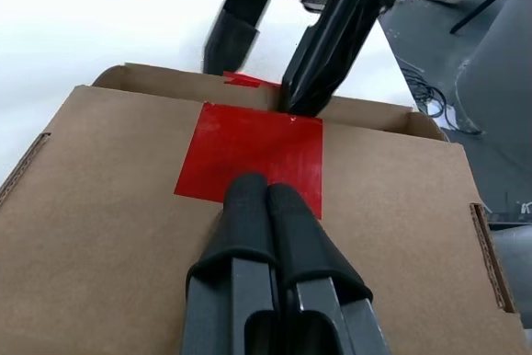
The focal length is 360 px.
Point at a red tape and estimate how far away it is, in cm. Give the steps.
Position in the image: (252, 145)
Endpoints: (189, 147), (321, 169)
Apparent size = sqrt((321 - 189)**2 + (169 - 147)**2) = 134 px
Actual size ~ 4.6 cm
Distance from the camera = focal length * actual size / apparent size = 360 * 4.6 / 134 = 12.4 cm
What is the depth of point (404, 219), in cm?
11.1
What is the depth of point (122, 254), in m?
0.10
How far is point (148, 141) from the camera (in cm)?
12.8
